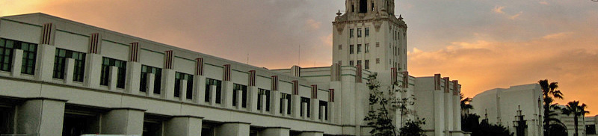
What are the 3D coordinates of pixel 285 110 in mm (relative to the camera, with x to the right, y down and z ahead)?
(-1330, 4062, 68125)

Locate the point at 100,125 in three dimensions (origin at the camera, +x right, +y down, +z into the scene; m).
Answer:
(-13.89, 4.00, 49.56)

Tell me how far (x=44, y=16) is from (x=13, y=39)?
3258 mm

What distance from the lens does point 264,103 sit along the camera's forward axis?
6506 cm

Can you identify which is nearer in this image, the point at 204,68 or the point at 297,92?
the point at 204,68

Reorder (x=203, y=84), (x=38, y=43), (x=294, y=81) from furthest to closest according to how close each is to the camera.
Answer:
(x=294, y=81)
(x=203, y=84)
(x=38, y=43)

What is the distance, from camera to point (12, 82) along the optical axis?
4328 cm

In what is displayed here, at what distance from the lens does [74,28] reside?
4778 cm

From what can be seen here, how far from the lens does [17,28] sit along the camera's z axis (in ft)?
145

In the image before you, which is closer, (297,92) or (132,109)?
(132,109)

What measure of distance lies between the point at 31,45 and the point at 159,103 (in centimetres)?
1156

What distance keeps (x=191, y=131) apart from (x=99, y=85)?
8110 millimetres

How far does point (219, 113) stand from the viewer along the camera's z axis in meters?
59.4

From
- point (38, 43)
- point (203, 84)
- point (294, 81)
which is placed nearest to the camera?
point (38, 43)

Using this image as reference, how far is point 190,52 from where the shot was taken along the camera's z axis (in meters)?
57.7

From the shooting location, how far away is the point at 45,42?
45.1 m

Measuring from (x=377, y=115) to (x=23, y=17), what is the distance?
4095cm

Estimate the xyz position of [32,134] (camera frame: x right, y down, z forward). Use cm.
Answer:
(-1598, 397, 4247)

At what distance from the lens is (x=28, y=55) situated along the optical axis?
147 ft

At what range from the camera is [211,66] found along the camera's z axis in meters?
59.2

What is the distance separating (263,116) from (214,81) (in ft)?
23.2

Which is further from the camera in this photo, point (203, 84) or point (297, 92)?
point (297, 92)

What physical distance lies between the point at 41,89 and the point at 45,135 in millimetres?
3384
